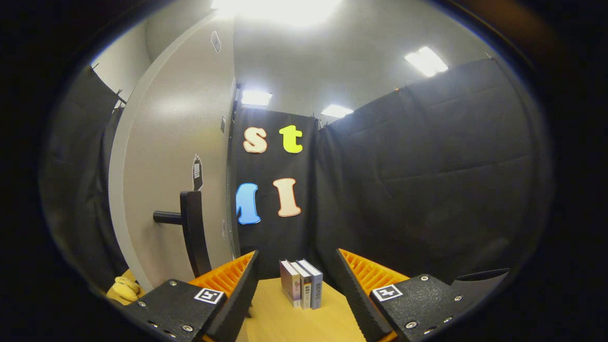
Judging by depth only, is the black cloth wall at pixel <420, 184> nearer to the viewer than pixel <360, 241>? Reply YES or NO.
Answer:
YES
